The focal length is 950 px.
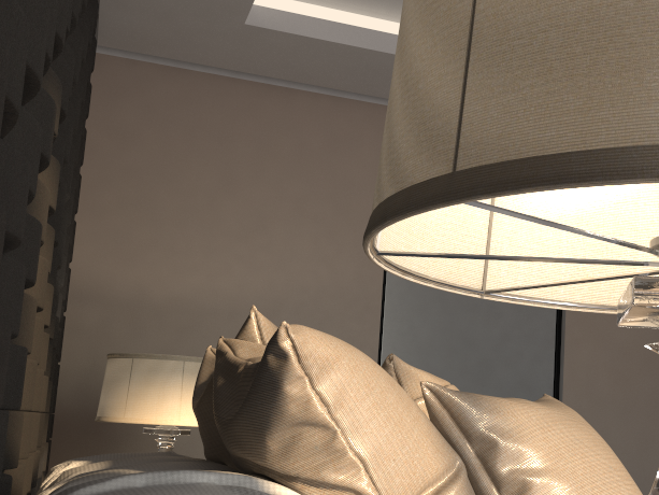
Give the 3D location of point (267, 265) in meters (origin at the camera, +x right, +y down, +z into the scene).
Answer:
(-0.28, 0.08, 4.51)

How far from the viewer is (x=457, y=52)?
513mm

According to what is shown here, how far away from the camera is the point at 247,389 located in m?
1.61

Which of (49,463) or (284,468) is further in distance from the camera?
(49,463)

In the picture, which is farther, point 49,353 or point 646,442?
point 646,442

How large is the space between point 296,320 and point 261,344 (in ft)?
8.48

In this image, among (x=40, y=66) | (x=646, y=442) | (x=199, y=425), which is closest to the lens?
(x=40, y=66)

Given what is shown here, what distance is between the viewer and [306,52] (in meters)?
4.22

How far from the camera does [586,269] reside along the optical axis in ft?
2.73

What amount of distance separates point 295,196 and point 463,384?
1244mm

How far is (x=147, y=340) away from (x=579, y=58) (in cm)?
403

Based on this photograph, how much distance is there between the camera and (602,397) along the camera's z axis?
4.79 metres

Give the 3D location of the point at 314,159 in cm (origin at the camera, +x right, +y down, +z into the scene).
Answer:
(-6, -42, 465)

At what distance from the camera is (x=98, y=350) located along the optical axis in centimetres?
429

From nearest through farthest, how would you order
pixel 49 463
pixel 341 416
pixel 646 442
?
pixel 341 416 < pixel 49 463 < pixel 646 442

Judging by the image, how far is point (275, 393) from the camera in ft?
4.56

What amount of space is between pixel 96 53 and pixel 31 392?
9.36 feet

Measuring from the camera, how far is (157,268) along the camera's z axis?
14.4ft

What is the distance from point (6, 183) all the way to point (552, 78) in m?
0.84

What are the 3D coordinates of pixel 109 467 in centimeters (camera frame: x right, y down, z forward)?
(-44, 45, 199)

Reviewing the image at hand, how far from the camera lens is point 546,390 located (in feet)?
15.7

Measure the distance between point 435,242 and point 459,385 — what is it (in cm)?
402

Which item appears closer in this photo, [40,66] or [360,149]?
[40,66]
